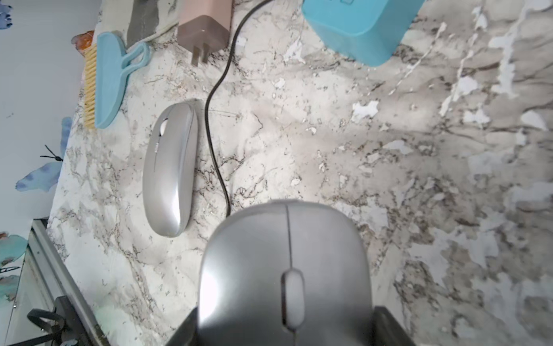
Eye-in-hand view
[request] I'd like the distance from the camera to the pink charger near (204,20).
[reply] 210 millimeters
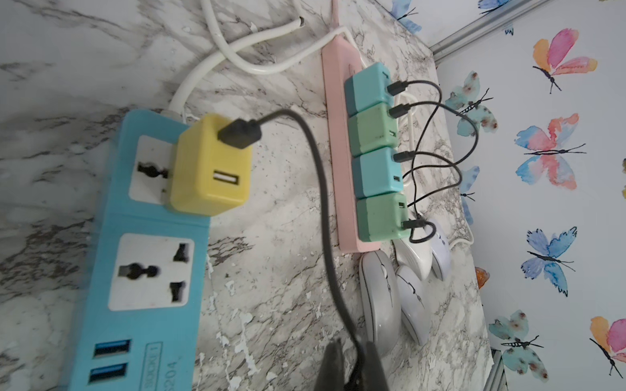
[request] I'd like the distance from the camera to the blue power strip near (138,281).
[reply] 142 millimeters
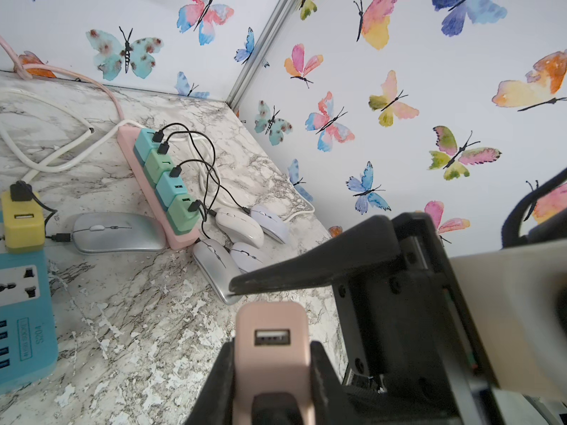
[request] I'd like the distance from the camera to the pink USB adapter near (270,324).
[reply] 80 millimeters
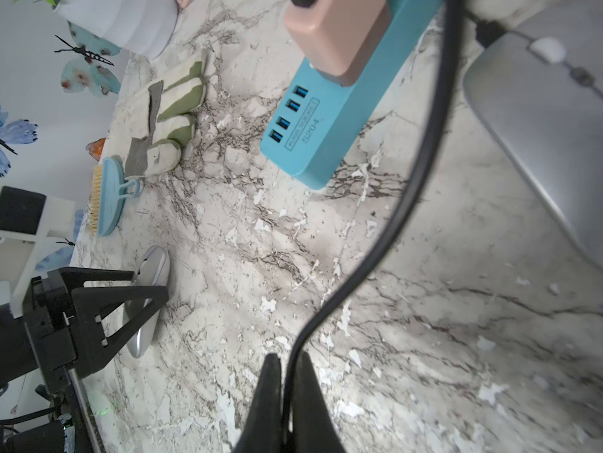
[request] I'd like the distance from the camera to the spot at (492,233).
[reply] 131 millimeters
